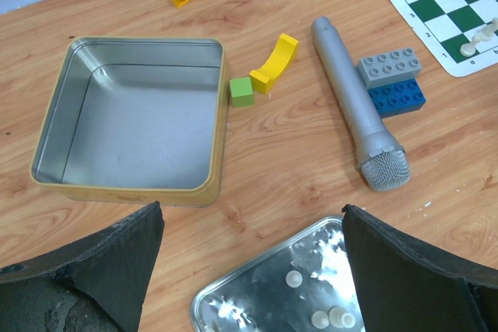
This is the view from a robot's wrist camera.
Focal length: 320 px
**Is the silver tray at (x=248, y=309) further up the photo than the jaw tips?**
no

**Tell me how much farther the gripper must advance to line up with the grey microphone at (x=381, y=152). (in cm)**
13.3cm

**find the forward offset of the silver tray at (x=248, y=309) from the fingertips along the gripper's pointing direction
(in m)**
0.009m

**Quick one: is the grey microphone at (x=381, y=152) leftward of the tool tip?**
no

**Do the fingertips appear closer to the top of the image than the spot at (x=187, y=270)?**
yes

